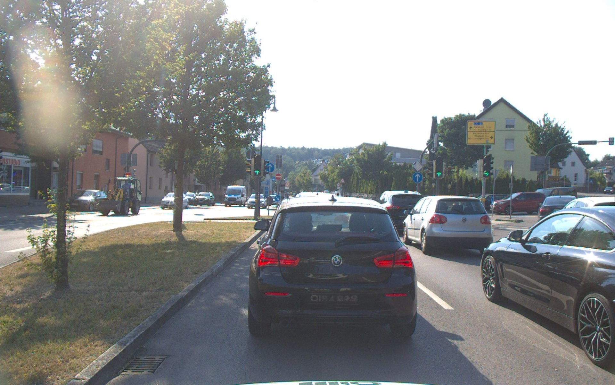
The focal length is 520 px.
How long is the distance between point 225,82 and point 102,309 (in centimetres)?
1014

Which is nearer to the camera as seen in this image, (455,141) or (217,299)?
(217,299)

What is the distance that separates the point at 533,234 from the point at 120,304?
5271 mm

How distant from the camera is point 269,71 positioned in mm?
17033

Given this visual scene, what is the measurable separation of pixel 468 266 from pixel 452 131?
44.4m

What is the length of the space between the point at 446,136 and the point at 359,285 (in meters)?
50.6

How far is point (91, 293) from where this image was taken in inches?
268

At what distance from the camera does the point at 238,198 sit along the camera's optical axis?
61.7m

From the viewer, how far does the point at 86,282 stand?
758cm

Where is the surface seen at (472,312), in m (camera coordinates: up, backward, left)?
(-1.52, -6.72, -2.08)

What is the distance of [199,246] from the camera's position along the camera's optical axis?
12.9 meters

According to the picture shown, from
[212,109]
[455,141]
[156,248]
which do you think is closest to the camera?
[156,248]

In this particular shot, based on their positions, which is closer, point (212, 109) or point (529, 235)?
point (529, 235)

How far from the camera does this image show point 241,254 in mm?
12587

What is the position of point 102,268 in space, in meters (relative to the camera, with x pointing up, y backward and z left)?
(-1.34, -9.19, 3.74)

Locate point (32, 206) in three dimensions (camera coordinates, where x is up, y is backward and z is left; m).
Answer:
(-1.17, -36.54, 19.80)

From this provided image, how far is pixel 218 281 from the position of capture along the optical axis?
8883 millimetres

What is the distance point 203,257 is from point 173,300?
429 centimetres

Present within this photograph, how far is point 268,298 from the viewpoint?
4.90 metres

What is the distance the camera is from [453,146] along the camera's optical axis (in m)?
53.1

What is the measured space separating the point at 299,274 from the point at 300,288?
13 centimetres

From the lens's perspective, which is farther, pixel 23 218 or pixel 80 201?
pixel 80 201

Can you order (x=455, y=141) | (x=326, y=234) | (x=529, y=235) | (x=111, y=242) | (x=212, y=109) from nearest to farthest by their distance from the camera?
(x=326, y=234) → (x=529, y=235) → (x=111, y=242) → (x=212, y=109) → (x=455, y=141)
